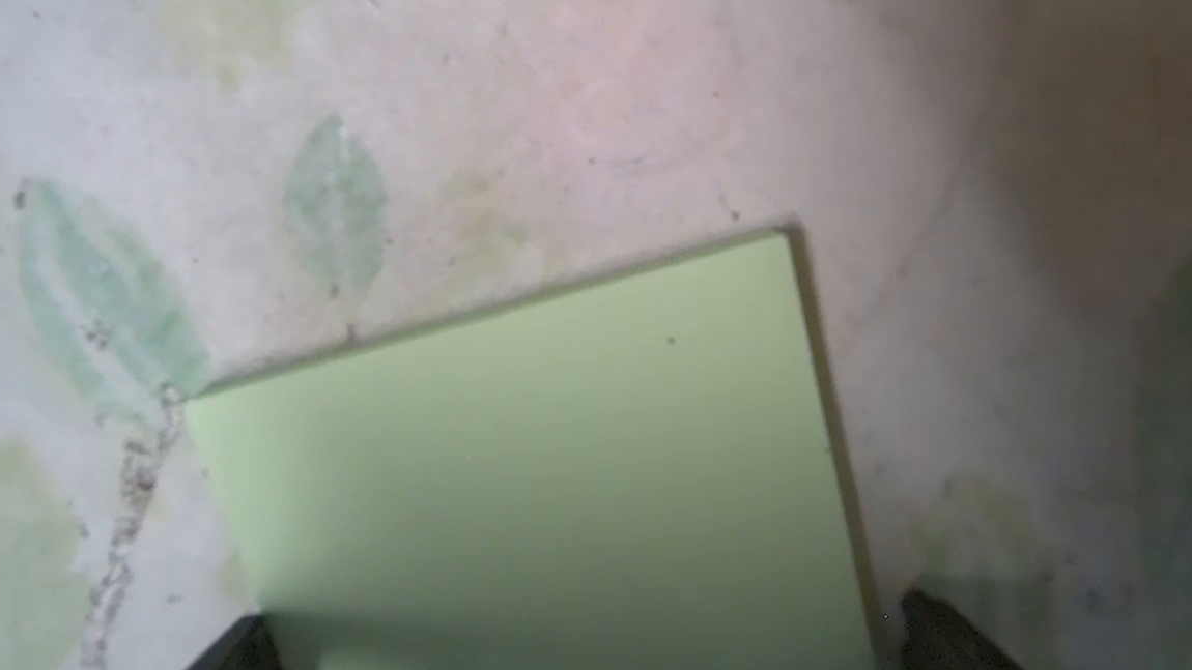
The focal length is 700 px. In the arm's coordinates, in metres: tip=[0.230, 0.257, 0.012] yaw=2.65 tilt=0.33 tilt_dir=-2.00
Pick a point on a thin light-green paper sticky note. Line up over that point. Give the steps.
Thin light-green paper sticky note: pixel (533, 497)
Spot straight below the gripper: (611, 635)
Offset right in the picture ~ -0.011 m
Offset up in the picture ~ 0.018 m
Picture right, in the arm's axes = (cos(yaw), sin(yaw)) = (cos(2.65), sin(2.65)) = (-0.882, 0.472)
Picture up, in the arm's axes = (-sin(yaw), cos(yaw)) = (-0.472, -0.882)
Move = offset right * picture right + offset up * picture up = -0.011 * (-0.882, 0.472) + 0.018 * (-0.472, -0.882) = (0.001, -0.021) m
Target = tip + move = (0.230, 0.257) + (0.001, -0.021) = (0.231, 0.236) m
Length of the move = sqrt(0.001**2 + (-0.021)**2) = 0.021 m
Lined up before moving (within 0.02 m)? 0.021 >= 0.02, so no
